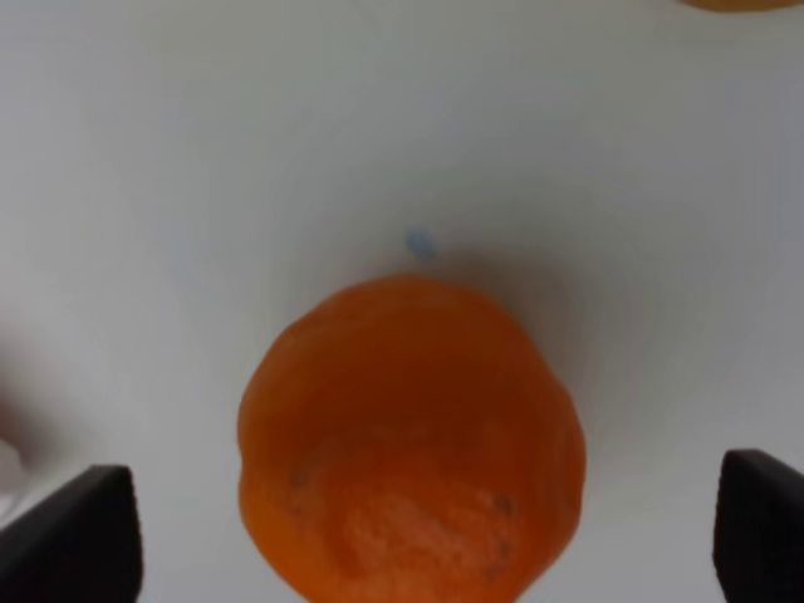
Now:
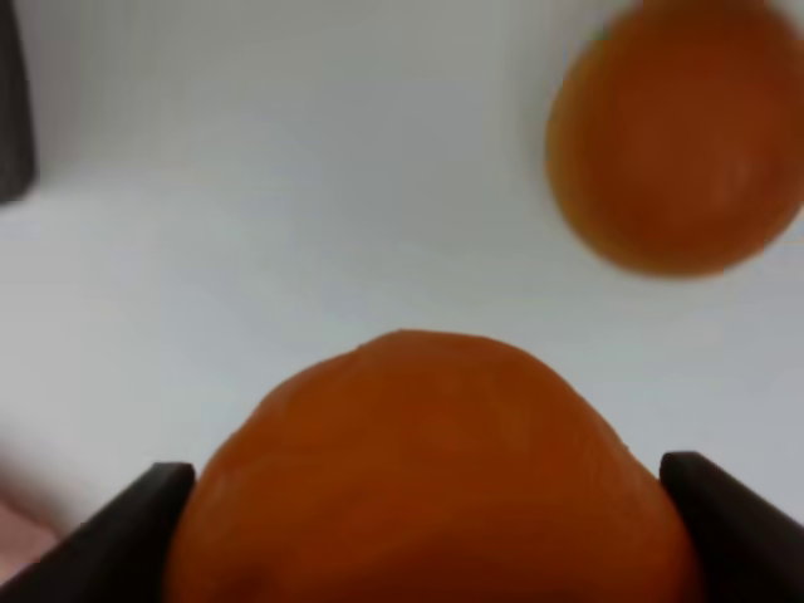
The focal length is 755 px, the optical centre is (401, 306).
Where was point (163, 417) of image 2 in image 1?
[122, 268]
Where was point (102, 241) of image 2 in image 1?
[50, 40]
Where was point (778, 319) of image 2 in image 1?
out of view
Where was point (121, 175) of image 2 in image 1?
out of view
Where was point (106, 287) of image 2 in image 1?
[54, 99]
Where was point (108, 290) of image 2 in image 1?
[57, 104]
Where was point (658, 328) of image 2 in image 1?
[747, 163]
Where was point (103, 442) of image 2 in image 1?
[54, 297]
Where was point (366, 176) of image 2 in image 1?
out of view
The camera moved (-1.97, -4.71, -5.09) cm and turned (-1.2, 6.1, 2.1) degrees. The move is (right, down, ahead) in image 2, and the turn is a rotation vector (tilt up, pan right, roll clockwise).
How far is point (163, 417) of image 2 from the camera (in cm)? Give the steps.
Match in image 1: (122, 268)
Lens distortion: small
Corrected for the turn = (122, 268) rotated by (1.2, -6.1, -2.1) degrees = (25, 262)
Parallax in y = 262 - 417 = -155 px
Pixels from centre = 262 - 306 = -44 px
Depth = (focal length * move down - pixels from centre * move ahead) / parallax = (755 * (-4.71) - (-44) * (-5.09)) / (-155) = (-3556.05 - 223.96) / (-155) = -3780.01 / (-155) = 24.4 cm
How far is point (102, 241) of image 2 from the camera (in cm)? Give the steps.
Match in image 1: (50, 40)
Lens distortion: small
Corrected for the turn = (50, 40) rotated by (1.2, -6.1, -2.1) degrees = (-67, 21)
Parallax in y = 21 - 241 = -220 px
Pixels from centre = 21 - 306 = -285 px
Depth = (focal length * move down - pixels from centre * move ahead) / parallax = (755 * (-4.71) - (-285) * (-5.09)) / (-220) = (-3556.05 - 1450.65) / (-220) = -5006.7 / (-220) = 22.8 cm
